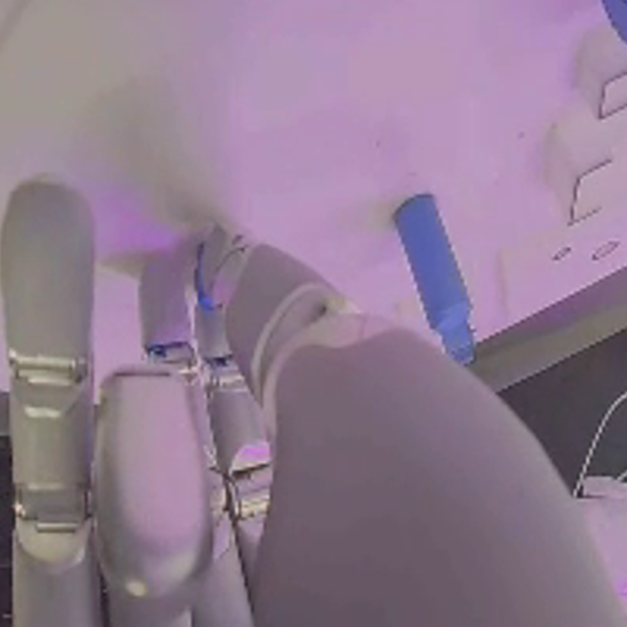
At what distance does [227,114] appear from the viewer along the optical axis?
4.47 inches

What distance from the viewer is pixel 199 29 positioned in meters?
0.091

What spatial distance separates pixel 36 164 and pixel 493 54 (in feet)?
0.441

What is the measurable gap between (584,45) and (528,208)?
86 millimetres

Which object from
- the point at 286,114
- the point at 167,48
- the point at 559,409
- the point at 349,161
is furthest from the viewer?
the point at 559,409

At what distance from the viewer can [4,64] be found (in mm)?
76

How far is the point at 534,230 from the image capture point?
0.217 m

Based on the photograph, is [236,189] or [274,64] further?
[236,189]

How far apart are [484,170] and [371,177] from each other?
5.2 cm

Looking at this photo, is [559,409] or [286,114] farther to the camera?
[559,409]

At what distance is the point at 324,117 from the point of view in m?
0.125

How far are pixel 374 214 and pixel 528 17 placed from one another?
84 millimetres

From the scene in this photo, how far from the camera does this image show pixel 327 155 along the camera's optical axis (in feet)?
0.452

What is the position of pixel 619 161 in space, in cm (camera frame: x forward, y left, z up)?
(14.7, -12.5, 5.5)

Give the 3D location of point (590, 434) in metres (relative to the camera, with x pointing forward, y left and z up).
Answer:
(0.670, -0.516, -0.165)

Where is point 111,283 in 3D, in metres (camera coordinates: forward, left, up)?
(0.149, 0.075, 0.011)

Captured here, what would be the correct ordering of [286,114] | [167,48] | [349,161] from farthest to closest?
[349,161], [286,114], [167,48]

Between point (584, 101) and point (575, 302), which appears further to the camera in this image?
point (575, 302)

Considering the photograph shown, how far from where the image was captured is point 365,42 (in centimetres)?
10.8

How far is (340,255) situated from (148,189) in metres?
0.089

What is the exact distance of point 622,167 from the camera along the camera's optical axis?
151 millimetres

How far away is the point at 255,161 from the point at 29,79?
0.221ft

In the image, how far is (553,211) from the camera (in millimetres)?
206
